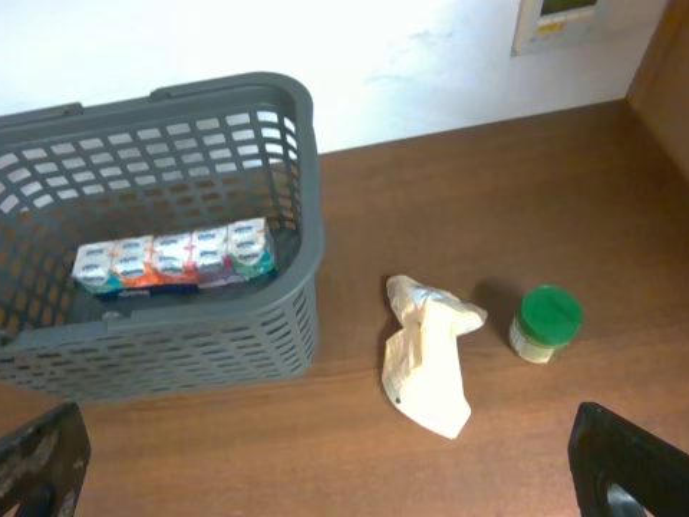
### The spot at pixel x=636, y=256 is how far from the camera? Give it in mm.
655 millimetres

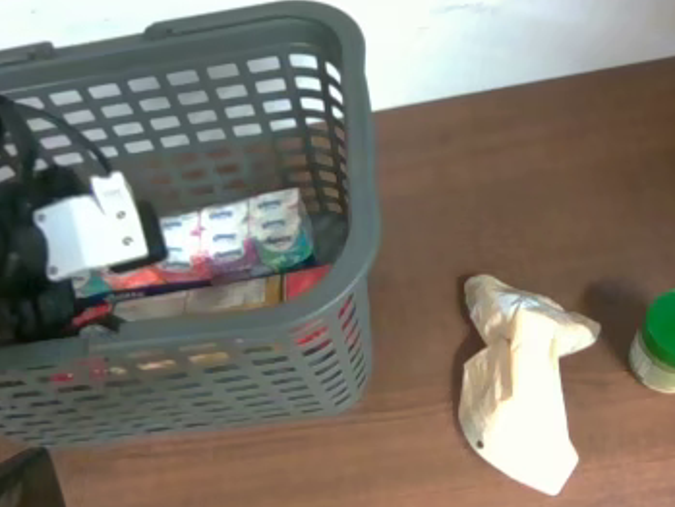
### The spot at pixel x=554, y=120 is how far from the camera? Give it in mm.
764 millimetres

